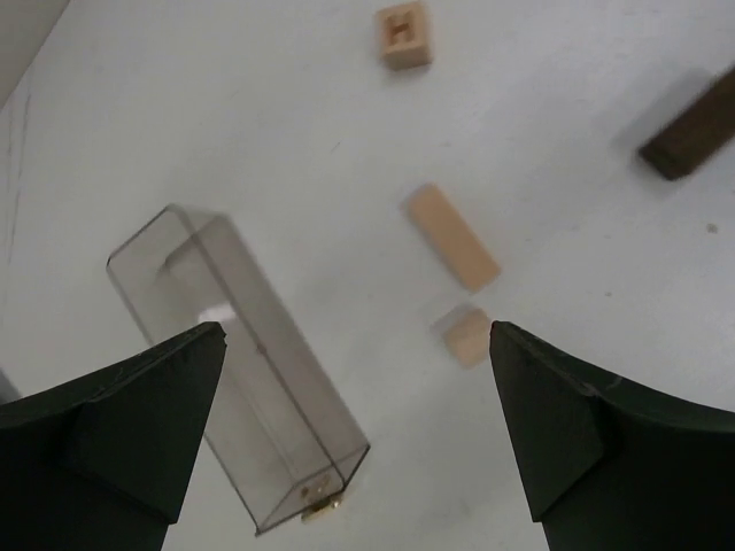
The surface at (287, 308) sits 14.1 in from the camera.
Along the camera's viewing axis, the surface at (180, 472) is 4.7 in out.
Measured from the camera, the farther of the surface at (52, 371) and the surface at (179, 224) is the surface at (52, 371).
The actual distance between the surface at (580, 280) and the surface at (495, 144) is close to 4.3 in.
